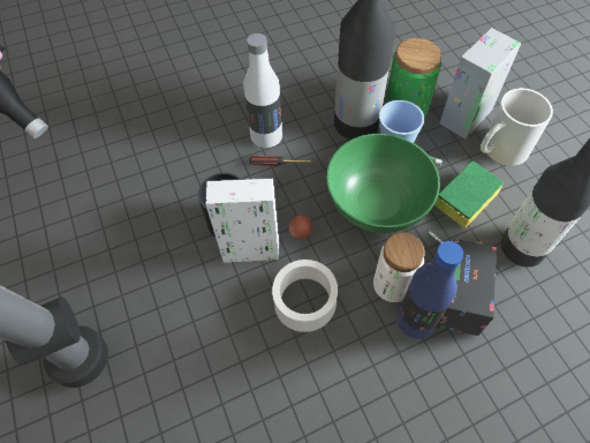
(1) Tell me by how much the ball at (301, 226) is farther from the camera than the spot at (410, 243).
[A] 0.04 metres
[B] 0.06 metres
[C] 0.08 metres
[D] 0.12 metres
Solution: [D]
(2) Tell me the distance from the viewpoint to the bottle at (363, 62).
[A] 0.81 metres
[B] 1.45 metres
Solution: [A]
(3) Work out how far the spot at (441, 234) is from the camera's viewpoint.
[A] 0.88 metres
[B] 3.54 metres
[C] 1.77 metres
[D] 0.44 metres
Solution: [A]
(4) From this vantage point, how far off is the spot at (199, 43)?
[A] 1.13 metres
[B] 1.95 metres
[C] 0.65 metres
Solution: [A]
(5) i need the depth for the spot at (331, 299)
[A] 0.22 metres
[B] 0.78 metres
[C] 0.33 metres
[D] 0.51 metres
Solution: [B]
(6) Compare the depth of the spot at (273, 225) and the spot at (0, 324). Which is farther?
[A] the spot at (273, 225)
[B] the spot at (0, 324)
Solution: [A]
